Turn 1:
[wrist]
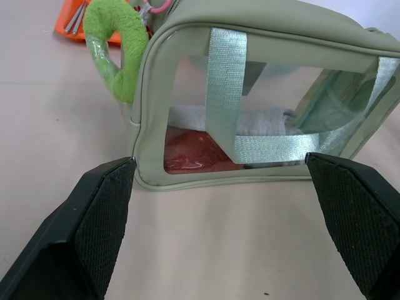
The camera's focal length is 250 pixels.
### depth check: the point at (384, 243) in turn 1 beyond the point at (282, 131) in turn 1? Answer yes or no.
no

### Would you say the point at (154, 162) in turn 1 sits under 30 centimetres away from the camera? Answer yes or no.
yes

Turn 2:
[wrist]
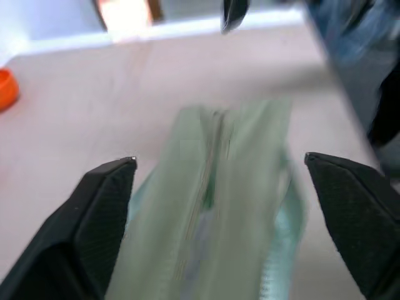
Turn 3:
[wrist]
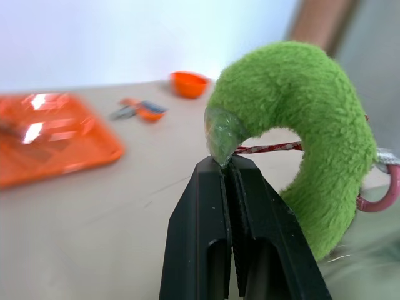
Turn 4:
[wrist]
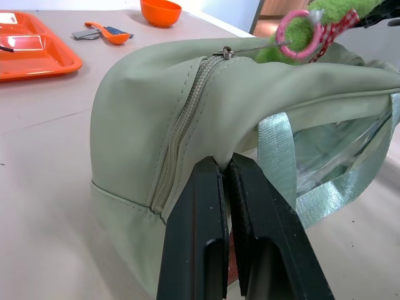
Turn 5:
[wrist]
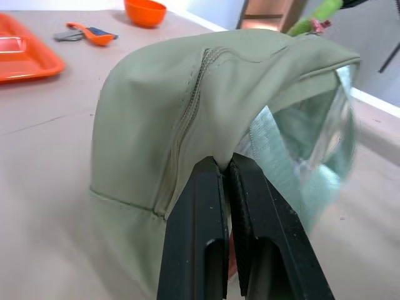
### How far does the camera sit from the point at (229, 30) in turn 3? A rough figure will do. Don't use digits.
eighty-four centimetres

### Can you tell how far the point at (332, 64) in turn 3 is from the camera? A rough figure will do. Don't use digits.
seven centimetres

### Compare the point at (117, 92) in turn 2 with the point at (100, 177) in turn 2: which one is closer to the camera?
the point at (100, 177) in turn 2

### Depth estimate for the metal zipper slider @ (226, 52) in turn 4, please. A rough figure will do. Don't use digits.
eleven centimetres

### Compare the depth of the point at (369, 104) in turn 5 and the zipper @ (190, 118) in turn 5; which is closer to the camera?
the zipper @ (190, 118) in turn 5

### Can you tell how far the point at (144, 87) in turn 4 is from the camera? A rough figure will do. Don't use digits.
eleven centimetres

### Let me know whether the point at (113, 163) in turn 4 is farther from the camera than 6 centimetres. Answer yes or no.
yes

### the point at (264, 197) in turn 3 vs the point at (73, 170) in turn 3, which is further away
the point at (73, 170) in turn 3

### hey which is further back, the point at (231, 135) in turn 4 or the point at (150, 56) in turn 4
the point at (150, 56) in turn 4

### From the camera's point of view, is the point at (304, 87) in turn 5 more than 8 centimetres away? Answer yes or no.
yes

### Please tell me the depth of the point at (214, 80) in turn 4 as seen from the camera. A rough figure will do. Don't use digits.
ten centimetres

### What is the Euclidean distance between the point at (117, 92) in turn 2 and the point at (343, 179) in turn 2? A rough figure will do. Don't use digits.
forty-eight centimetres

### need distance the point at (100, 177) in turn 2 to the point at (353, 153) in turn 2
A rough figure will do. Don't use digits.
thirty-two centimetres

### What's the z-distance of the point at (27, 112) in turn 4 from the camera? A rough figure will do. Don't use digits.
twenty-nine centimetres

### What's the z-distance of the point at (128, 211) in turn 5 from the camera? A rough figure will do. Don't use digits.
fourteen centimetres

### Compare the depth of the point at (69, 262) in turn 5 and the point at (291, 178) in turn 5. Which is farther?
the point at (69, 262) in turn 5

